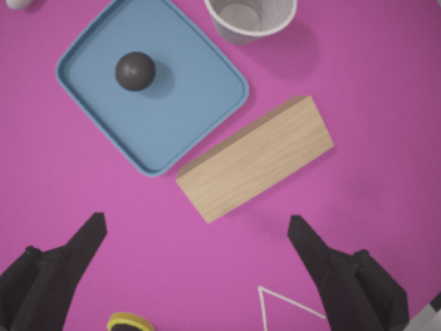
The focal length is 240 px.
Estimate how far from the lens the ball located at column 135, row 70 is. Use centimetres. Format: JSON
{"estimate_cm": 20}
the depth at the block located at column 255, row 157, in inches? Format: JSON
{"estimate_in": 9}
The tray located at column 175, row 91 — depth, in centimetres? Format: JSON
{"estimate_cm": 25}
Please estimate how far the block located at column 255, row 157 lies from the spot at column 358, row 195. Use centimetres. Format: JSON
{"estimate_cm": 19}
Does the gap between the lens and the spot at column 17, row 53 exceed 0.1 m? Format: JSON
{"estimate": true}
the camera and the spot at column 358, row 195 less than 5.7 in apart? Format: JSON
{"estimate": false}
